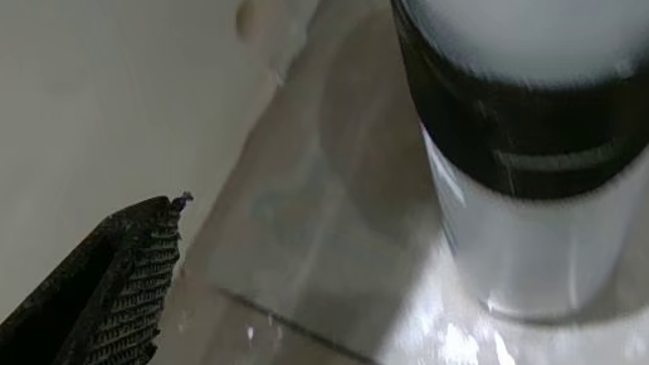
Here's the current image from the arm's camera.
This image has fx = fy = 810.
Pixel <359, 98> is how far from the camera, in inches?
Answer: 14 inches.
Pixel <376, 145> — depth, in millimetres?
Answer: 334 millimetres.
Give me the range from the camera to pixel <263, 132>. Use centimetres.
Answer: 35 centimetres.
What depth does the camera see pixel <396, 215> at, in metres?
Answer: 0.32 metres.
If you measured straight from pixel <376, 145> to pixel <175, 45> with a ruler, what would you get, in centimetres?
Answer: 9 centimetres.
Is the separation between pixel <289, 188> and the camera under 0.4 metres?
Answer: Yes.
